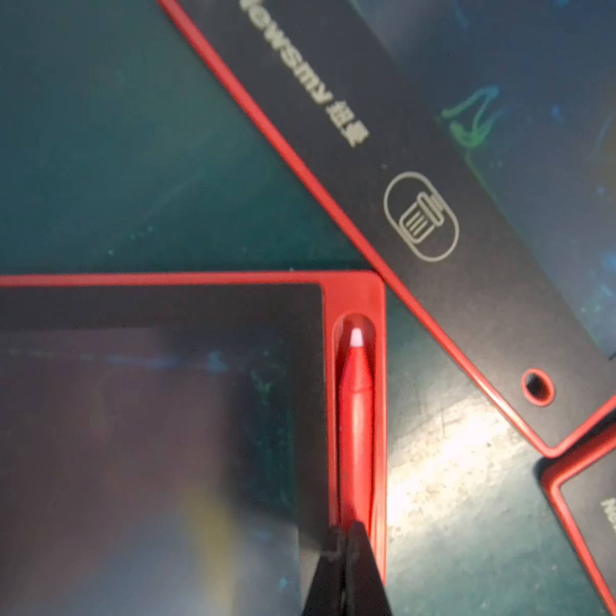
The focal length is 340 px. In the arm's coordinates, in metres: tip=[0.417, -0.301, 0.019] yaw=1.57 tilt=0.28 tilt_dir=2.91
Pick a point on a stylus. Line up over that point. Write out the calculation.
Stylus: at (357, 379)
Where the gripper would land: (345, 523)
Gap right in the image: about 0.003 m
Gap up in the image: about 0.041 m
Image right, in the arm's axes = (cos(yaw), sin(yaw)) = (cos(1.57), sin(1.57)) = (0.001, 1.000)
Image up, in the arm's axes = (-sin(yaw), cos(yaw)) = (-1.000, 0.001)
Move = gap right * image right + gap up * image up = 0.003 * (0.001, 1.000) + 0.041 * (-1.000, 0.001) = (-0.041, 0.003) m
Goal = tip + move = (0.417, -0.301) + (-0.041, 0.003) = (0.376, -0.298) m
Length of the move = sqrt((-0.041)^2 + 0.003^2) = 0.041 m
Lined up before moving (within 0.02 m)? 0.041 >= 0.02, so no
